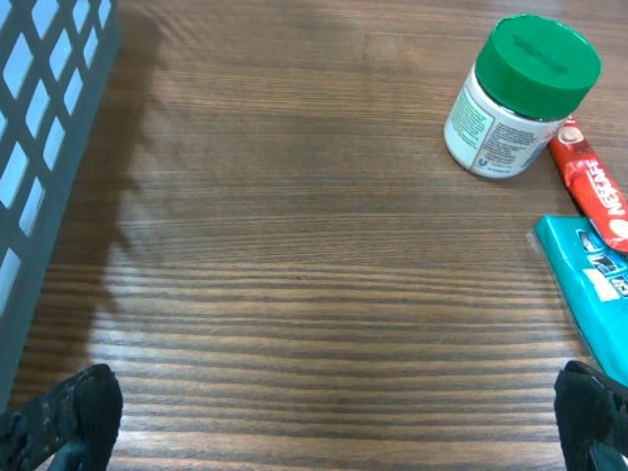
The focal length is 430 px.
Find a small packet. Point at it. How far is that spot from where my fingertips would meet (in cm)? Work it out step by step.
Where the fingertips would meet: pixel (336, 386), depth ≈ 9.5 cm
Small packet: pixel (590, 182), depth ≈ 28.7 cm
Ahead = object depth - fingertip depth = 28.7 - 9.5 = 19.2 cm
Right of the fingertips ≈ 17.1 cm
Down from the fingertips ≈ -7.0 cm
Distance = √(ahead² + right² + down²) = √(19.2² + 17.1² + (-7.0)²) = 26.6 cm
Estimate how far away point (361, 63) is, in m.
0.341
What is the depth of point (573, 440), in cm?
8.5
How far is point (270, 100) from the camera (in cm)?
30.7
